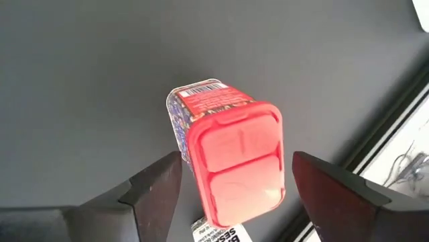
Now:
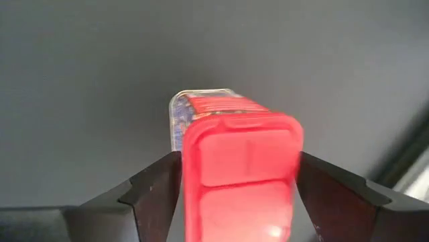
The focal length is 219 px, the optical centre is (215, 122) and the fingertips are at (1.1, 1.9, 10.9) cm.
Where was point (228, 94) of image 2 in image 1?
[214, 86]
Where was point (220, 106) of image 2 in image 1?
[210, 104]
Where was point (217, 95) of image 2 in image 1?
[206, 90]
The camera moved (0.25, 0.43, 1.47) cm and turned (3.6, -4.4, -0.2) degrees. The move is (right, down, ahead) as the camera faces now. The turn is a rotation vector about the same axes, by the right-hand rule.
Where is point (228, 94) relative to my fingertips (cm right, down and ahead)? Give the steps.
In image 1: (214, 86)
Lens distortion: small
With the camera's turn undone = (214, 86) rotated by (-3.6, 4.4, 0.2) degrees = (231, 100)
Shift in y = 100 - 94 = 6 px, too small to triangulate
Estimated depth ≈ 14.7 cm
Right of the camera = (x - centre x) * depth / focal length = (228 - 215) * 14.7 / 219 = 0.9 cm
Down from the camera = (y - centre y) * depth / focal length = (94 - 122) * 14.7 / 219 = -1.9 cm
From the fingertips = (right, down, depth) - fingertips = (0.9, -1.9, 14.7) - (1.1, 1.9, 10.9) = (-0.2, -3.8, 3.8) cm
Between the fingers? no
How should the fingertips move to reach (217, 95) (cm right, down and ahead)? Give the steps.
In image 1: (206, 90)
Lens distortion: small
With the camera's turn undone = (206, 90) rotated by (-3.6, 4.4, 0.2) degrees = (223, 104)
Shift in y = 104 - 95 = 9 px, too small to triangulate
Estimated depth ≈ 14.0 cm
Right of the camera = (x - centre x) * depth / focal length = (217 - 215) * 14.0 / 219 = 0.1 cm
Down from the camera = (y - centre y) * depth / focal length = (95 - 122) * 14.0 / 219 = -1.7 cm
From the fingertips = (right, down, depth) - fingertips = (0.1, -1.7, 14.0) - (1.1, 1.9, 10.9) = (-1.0, -3.6, 3.1) cm
Between the fingers? no
